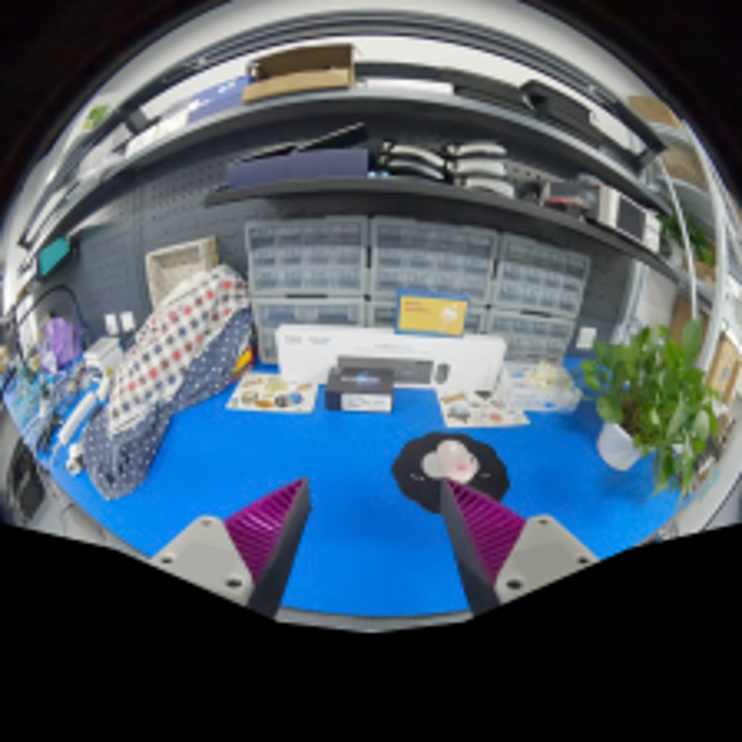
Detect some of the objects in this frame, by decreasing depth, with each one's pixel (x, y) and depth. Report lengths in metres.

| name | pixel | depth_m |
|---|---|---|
| sticker sheet | [256, 392] | 0.669 |
| white keyboard box | [306, 352] | 0.665 |
| sticker sheet | [468, 409] | 0.642 |
| clear plastic drawer cabinet | [306, 256] | 0.615 |
| small black box | [346, 389] | 0.613 |
| yellow box | [419, 313] | 0.600 |
| clear plastic drawer cabinet | [405, 253] | 0.600 |
| polka dot cloth | [173, 336] | 0.547 |
| black round mat | [491, 478] | 0.471 |
| dark blue box | [322, 163] | 0.435 |

